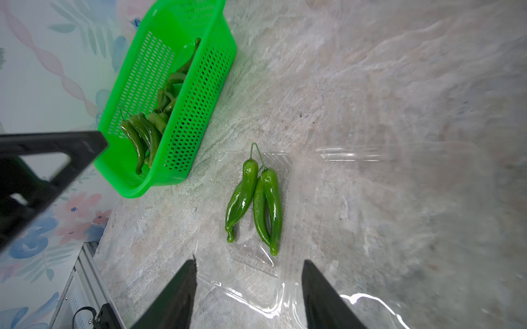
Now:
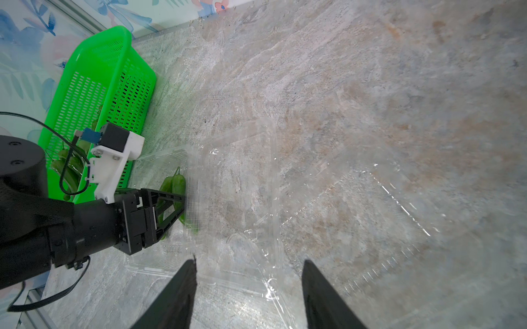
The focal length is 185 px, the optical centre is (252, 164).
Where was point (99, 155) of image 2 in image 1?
moved
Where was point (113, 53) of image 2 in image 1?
[193, 13]
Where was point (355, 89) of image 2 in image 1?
out of view
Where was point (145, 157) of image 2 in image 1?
[215, 142]
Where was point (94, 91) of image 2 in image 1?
[164, 56]
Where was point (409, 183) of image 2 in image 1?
out of view
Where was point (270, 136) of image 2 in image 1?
[408, 158]
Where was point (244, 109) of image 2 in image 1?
[364, 111]
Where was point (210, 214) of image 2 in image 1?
[298, 236]
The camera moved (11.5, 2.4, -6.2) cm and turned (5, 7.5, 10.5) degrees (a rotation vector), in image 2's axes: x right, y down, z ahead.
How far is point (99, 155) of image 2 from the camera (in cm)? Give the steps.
Match in image 1: it moved, so can't triangulate
Depth ≈ 22.9 cm
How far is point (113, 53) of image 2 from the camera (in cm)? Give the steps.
Match in image 1: (193, 13)
Lens distortion: small, but non-square pixels can throw off triangulation
Depth ≈ 44.6 cm
